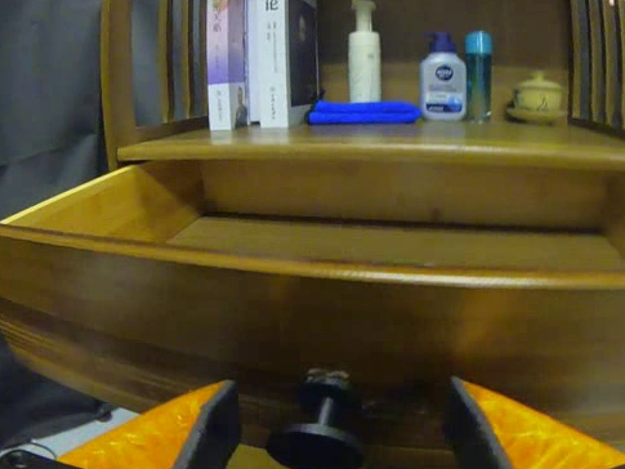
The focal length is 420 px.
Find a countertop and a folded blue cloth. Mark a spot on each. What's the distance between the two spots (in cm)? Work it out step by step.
Countertop: at (406, 146), depth ≈ 31.8 cm
Folded blue cloth: at (364, 108), depth ≈ 49.1 cm
Difference across the image ≈ 9.5 cm
Depth difference = 49.1 − 31.8 = 17.3 cm
Distance = √(difference across the image² + depth difference²) = √(9.5² + 17.3²) = 19.7 cm
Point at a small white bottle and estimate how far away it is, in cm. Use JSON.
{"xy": [442, 79], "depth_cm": 50.7}
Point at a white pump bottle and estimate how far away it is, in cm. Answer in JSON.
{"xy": [364, 53], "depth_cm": 51.8}
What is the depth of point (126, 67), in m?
0.36
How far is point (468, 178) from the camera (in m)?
0.41
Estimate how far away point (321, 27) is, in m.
0.60
